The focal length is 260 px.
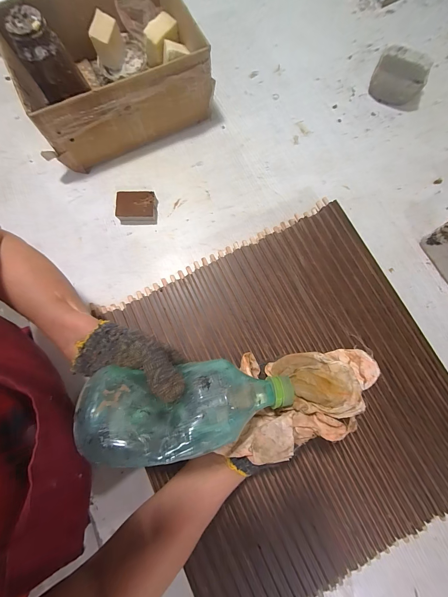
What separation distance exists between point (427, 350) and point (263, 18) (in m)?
0.809

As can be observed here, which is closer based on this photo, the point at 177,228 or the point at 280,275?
the point at 280,275

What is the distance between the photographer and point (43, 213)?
50.1cm

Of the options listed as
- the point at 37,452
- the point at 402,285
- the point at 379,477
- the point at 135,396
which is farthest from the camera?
the point at 402,285

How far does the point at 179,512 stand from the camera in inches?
11.42

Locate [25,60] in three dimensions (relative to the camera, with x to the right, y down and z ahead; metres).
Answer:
(-0.321, -0.386, 0.420)

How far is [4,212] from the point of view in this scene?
1.629 feet

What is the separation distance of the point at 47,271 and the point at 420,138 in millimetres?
734

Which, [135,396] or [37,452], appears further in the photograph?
[135,396]

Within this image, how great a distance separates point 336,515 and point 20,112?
92.8 centimetres

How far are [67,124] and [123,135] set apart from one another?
9.9cm

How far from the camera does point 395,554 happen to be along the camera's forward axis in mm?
388

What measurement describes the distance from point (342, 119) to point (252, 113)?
0.192 metres

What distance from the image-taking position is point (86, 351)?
10.94 inches

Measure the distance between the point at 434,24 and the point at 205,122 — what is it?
2.003ft

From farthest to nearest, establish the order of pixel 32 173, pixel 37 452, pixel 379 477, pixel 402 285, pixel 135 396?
pixel 32 173, pixel 402 285, pixel 379 477, pixel 135 396, pixel 37 452

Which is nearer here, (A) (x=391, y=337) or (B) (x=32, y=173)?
(A) (x=391, y=337)

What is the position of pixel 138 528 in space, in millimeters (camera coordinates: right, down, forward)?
(-96, 258, 290)

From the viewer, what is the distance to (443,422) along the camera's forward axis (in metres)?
0.376

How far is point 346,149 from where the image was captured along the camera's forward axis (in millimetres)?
540

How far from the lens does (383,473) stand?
0.361 metres

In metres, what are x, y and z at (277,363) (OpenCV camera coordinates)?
(0.061, 0.074, 0.293)

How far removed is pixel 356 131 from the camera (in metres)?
0.552
